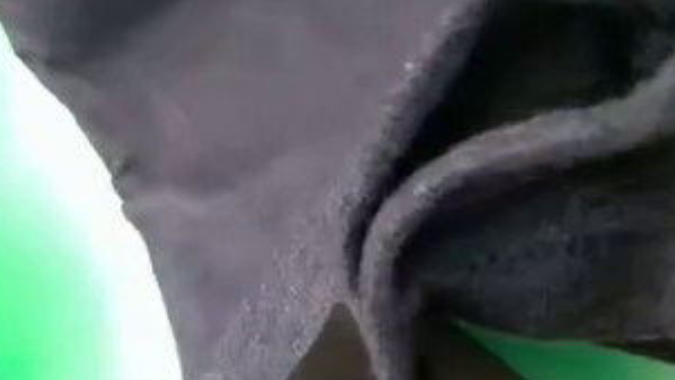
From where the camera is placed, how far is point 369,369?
8.0 centimetres

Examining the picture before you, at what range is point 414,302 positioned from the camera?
103mm

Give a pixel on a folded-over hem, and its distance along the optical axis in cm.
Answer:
(407, 302), 10.1 cm

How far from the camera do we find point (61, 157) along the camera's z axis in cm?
31.2

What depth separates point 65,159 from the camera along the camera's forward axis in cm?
31.2

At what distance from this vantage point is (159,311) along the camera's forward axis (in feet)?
0.931

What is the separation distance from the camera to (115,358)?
0.294m

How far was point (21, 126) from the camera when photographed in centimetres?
32.5

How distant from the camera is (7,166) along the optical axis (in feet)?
1.076
